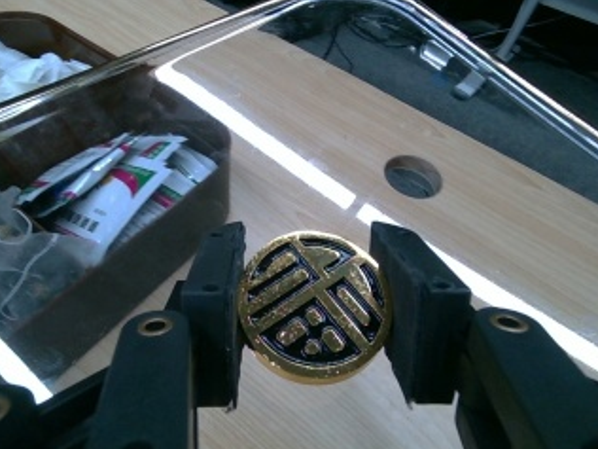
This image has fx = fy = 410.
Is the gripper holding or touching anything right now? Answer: Yes, its black fingers are on either side of a round gold-and-black knob with a raised pattern.
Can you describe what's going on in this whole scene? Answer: A black two-fingered gripper is at a decorative round knob above a clear cover with a shiny rim. Beneath and around it are a light wood-grain table with a round hole and a dark container filled with small packets. Dark carpet and some cables can be seen in the background.
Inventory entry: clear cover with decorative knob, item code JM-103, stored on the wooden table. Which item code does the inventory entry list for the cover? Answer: JM-103
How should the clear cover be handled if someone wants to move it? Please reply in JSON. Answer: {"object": "clear cover", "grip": "hold it firmly by the knob", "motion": "move it slowly and keep it steady", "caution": "avoid knocking the rim or scratching the clear surface"}
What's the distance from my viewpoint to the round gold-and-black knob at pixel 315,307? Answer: It's roughly 8.7 centimetres from the lens.
